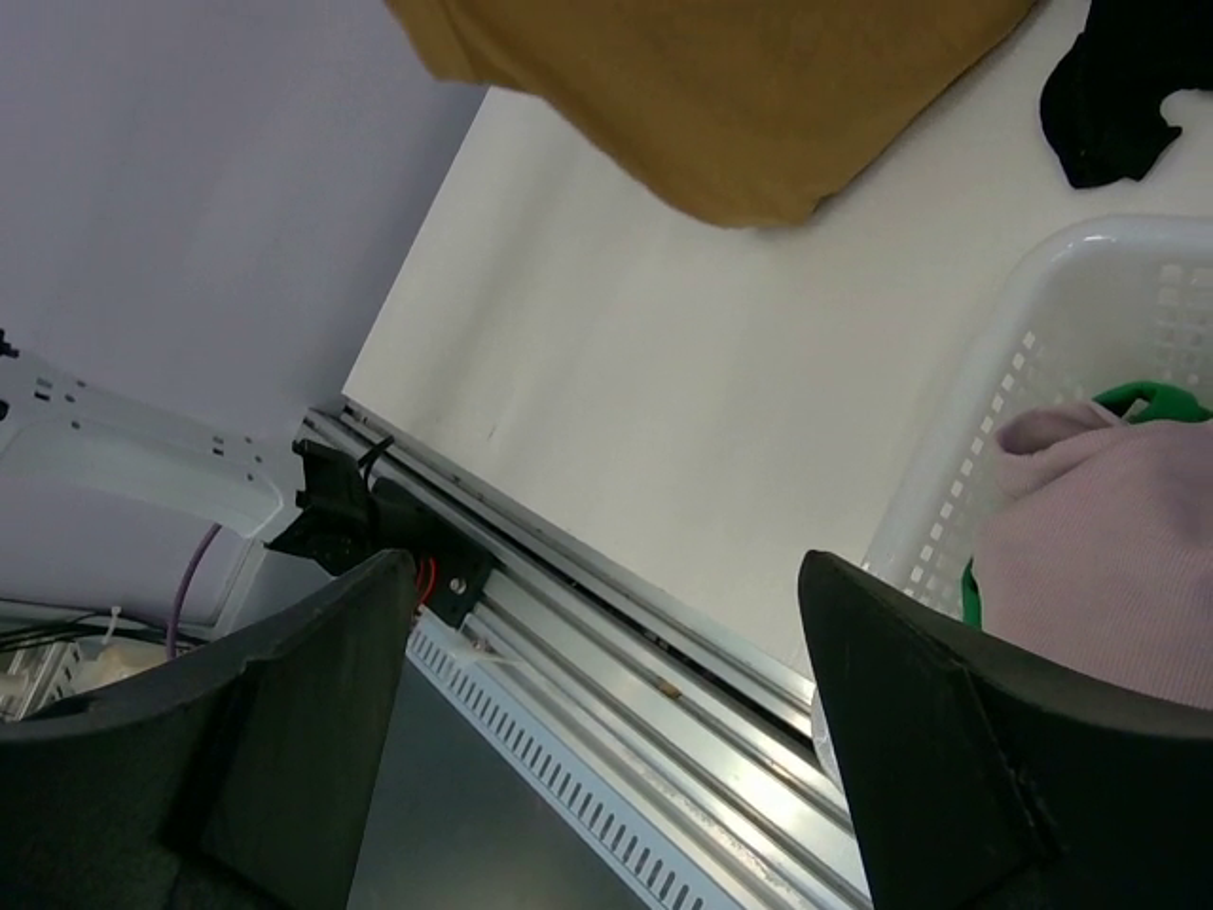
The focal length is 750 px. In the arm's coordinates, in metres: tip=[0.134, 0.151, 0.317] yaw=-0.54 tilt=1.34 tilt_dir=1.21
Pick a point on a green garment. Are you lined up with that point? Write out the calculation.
Green garment: pixel (1168, 402)
Spot straight below the gripper: (981, 688)
Error right in the image: about 0.108 m
Error up in the image: about 0.102 m
Image right, in the arm's axes = (cos(yaw), sin(yaw)) = (cos(-0.54), sin(-0.54)) = (0.858, -0.514)
Image up, in the arm's axes = (-sin(yaw), cos(yaw)) = (0.514, 0.858)
Move = error right * image right + error up * image up = 0.108 * (0.858, -0.514) + 0.102 * (0.514, 0.858) = (0.145, 0.032) m
Target = tip + move = (0.134, 0.151) + (0.145, 0.032) = (0.279, 0.183) m
Length of the move = sqrt(0.145^2 + 0.032^2) = 0.148 m
Lined up (within 0.02 m)? 0.148 >= 0.02, so no
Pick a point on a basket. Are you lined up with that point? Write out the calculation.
Basket: pixel (1105, 308)
Spot straight below the gripper: (981, 688)
Error right in the image: about 0.097 m
Error up in the image: about 0.148 m
Image right, in the arm's axes = (cos(yaw), sin(yaw)) = (cos(-0.54), sin(-0.54)) = (0.858, -0.514)
Image up, in the arm's axes = (-sin(yaw), cos(yaw)) = (0.514, 0.858)
Move = error right * image right + error up * image up = 0.097 * (0.858, -0.514) + 0.148 * (0.514, 0.858) = (0.159, 0.077) m
Target = tip + move = (0.134, 0.151) + (0.159, 0.077) = (0.293, 0.228) m
Length of the move = sqrt(0.159^2 + 0.077^2) = 0.177 m
Lined up (within 0.02 m)? 0.177 >= 0.02, so no
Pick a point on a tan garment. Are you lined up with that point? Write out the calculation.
Tan garment: pixel (747, 109)
Spot straight below the gripper: (981, 688)
Error right in the image: about -0.038 m
Error up in the image: about 0.316 m
Image right, in the arm's axes = (cos(yaw), sin(yaw)) = (cos(-0.54), sin(-0.54)) = (0.858, -0.514)
Image up, in the arm's axes = (-sin(yaw), cos(yaw)) = (0.514, 0.858)
Move = error right * image right + error up * image up = -0.038 * (0.858, -0.514) + 0.316 * (0.514, 0.858) = (0.130, 0.291) m
Target = tip + move = (0.134, 0.151) + (0.130, 0.291) = (0.264, 0.442) m
Length of the move = sqrt(0.130^2 + 0.291^2) = 0.319 m
Lined up (within 0.02 m)? 0.319 >= 0.02, so no
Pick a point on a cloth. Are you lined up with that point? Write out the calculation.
Cloth: pixel (1140, 52)
Spot straight below the gripper: (981, 688)
Error right in the image: about 0.146 m
Error up in the image: about 0.316 m
Image right, in the arm's axes = (cos(yaw), sin(yaw)) = (cos(-0.54), sin(-0.54)) = (0.858, -0.514)
Image up, in the arm's axes = (-sin(yaw), cos(yaw)) = (0.514, 0.858)
Move = error right * image right + error up * image up = 0.146 * (0.858, -0.514) + 0.316 * (0.514, 0.858) = (0.288, 0.196) m
Target = tip + move = (0.134, 0.151) + (0.288, 0.196) = (0.422, 0.347) m
Length of the move = sqrt(0.288^2 + 0.196^2) = 0.348 m
Lined up (within 0.02 m)? 0.348 >= 0.02, so no
